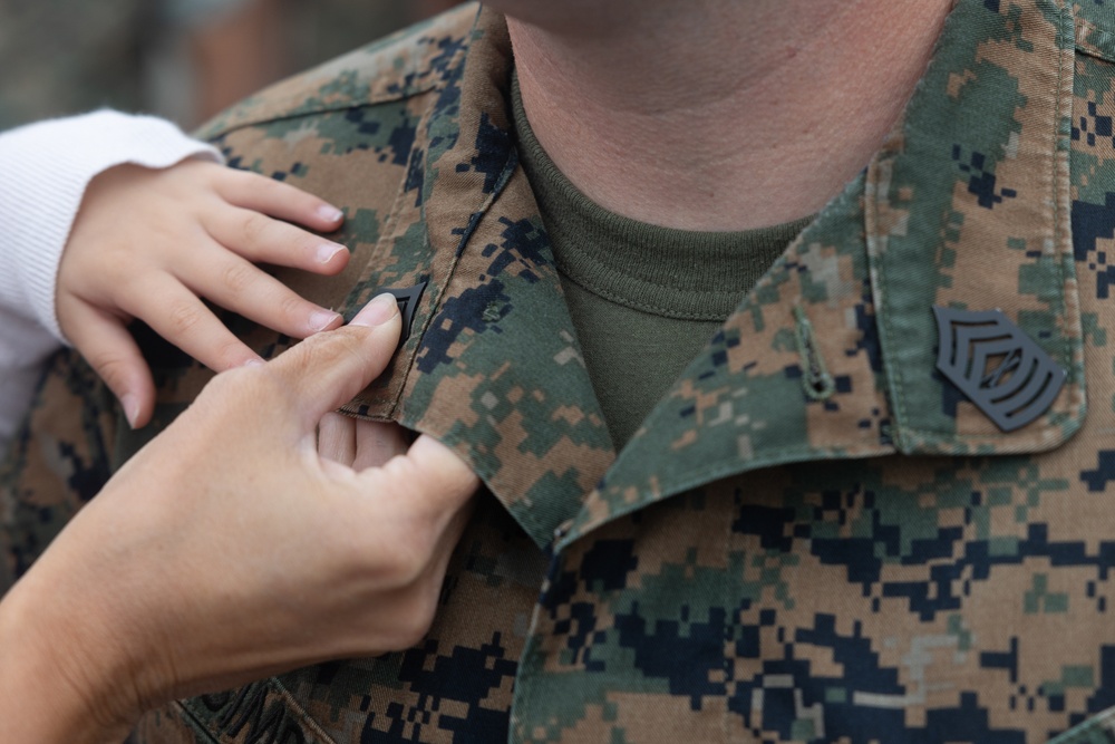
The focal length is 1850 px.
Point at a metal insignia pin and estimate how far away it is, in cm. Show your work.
Pixel: (996, 366)
Edges: (933, 310), (1046, 409)
Apparent size = √((1046 - 933)² + (409 - 310)²) = 150 px
Real size ≈ 3.4 cm
Depth = focal length · real size / apparent size = 1850 · 3.4 / 150 = 41.9 cm
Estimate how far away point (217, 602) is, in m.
0.42
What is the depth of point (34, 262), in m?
0.51
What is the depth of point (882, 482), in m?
0.43
